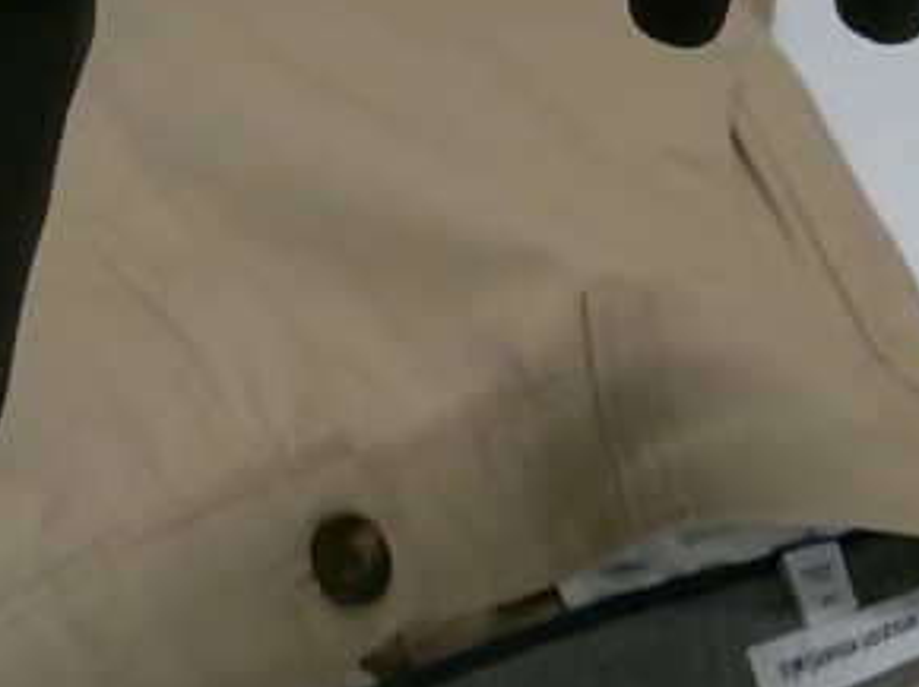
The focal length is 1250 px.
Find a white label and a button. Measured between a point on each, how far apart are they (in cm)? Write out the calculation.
White label: pixel (857, 647), depth ≈ 31.5 cm
Button: pixel (350, 558), depth ≈ 23.9 cm
Difference in the image plane ≈ 11.3 cm
Depth difference = 31.5 − 23.9 = 7.6 cm
Straight-line distance = √(difference in the image plane² + depth difference²) = √(11.3² + 7.6²) = 13.6 cm
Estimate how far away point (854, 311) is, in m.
0.371
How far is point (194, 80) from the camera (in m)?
0.290
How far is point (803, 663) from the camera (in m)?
0.303
